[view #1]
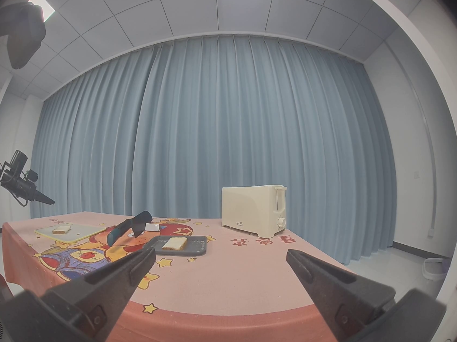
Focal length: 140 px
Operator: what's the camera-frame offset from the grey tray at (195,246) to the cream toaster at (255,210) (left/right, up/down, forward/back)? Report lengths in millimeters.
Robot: 168 to the right / 79 up / 78 forward
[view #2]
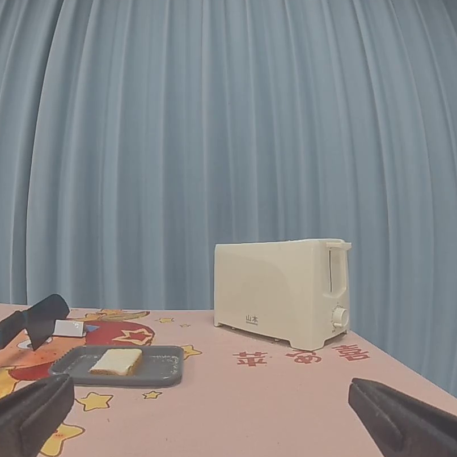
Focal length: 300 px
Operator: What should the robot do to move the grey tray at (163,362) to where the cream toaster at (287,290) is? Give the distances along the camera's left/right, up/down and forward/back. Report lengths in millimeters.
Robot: 171 to the right / 82 up / 63 forward
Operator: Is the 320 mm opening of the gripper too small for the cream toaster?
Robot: nope
